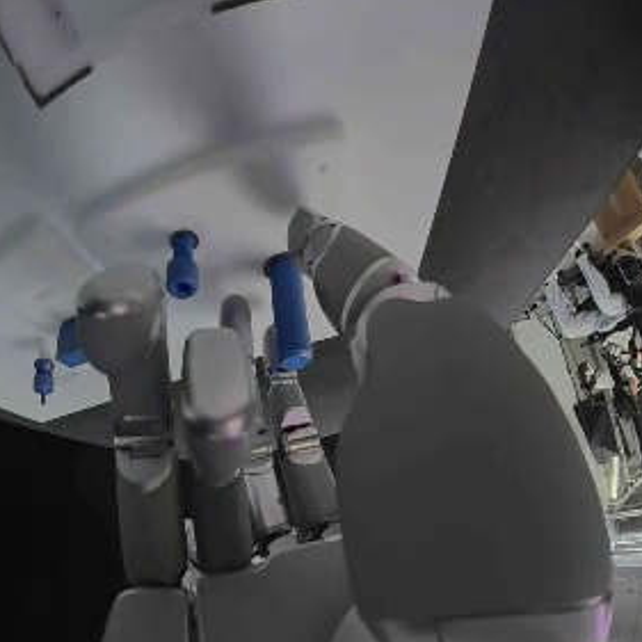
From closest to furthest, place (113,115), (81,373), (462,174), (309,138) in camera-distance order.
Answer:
(113,115) < (309,138) < (462,174) < (81,373)

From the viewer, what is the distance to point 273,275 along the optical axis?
0.478 ft

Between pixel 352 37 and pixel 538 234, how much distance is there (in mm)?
192

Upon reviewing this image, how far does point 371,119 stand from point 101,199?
4.16 inches

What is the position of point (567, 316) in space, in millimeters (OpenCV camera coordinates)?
(1924, -72, 1928)

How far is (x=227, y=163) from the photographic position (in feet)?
0.34

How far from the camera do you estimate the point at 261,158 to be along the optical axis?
10.7cm

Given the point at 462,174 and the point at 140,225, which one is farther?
the point at 462,174

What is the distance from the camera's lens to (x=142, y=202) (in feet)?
0.35

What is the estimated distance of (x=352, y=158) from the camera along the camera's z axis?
0.12 m

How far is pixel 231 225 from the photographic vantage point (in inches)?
5.02

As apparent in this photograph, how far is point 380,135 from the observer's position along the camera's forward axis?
11.4 cm

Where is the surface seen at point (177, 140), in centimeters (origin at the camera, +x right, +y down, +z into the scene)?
(-5.0, -5.0, 9.6)

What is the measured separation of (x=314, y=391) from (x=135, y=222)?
286mm

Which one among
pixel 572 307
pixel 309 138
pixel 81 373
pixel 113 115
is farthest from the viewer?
pixel 572 307

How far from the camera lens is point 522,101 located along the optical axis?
10.8 cm

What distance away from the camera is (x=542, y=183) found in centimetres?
15.3

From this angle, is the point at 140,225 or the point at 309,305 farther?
the point at 309,305

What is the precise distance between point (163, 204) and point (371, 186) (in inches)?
3.44

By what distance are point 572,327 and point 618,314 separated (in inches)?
15.20

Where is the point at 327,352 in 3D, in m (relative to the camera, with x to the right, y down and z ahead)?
(0.006, 0.024, 0.285)
